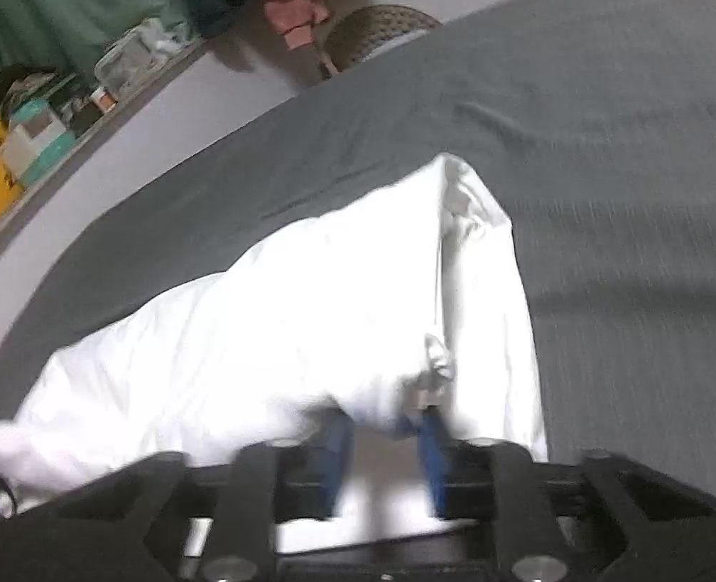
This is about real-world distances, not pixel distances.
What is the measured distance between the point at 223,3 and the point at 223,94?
26.5 cm

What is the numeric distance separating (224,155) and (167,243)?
179 mm

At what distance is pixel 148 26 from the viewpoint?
1.223 m

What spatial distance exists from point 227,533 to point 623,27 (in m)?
0.444

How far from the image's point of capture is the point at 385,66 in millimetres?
585

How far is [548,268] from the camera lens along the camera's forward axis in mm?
231

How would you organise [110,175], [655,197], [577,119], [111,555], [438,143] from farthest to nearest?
[110,175], [438,143], [577,119], [655,197], [111,555]

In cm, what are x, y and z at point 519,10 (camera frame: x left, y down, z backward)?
(-17.0, -30.3, -49.3)

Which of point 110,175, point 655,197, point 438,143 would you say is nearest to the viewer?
point 655,197

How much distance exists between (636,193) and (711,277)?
6.9 centimetres

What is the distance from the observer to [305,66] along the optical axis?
1724 millimetres

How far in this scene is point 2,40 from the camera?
4.105ft

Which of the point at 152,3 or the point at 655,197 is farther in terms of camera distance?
the point at 152,3

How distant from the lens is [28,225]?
0.872 m

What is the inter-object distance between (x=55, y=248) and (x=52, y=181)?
137mm

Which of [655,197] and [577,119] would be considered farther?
[577,119]

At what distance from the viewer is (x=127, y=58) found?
1256 mm

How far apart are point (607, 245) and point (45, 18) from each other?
163.4 cm

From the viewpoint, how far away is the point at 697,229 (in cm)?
19.3

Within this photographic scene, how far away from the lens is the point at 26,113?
108.1 centimetres

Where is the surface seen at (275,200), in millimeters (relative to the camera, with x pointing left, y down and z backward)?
(77, -84, -481)

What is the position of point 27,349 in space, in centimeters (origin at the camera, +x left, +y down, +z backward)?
(48.9, 8.4, -66.8)

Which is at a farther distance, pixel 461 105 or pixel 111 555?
pixel 461 105
